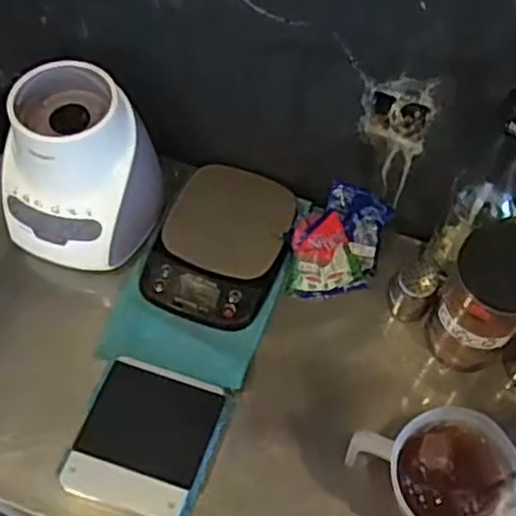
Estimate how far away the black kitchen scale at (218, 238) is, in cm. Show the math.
Opposite edges: (255, 172), (190, 320)
Physical size: about 19.6 cm
Apparent size = sqrt((255 - 190)^2 + (320 - 172)^2) = 162 px
Focal length: about 700 px
Depth = focal length * physical size / apparent size = 700 * 19.6 / 162 = 84.7 cm
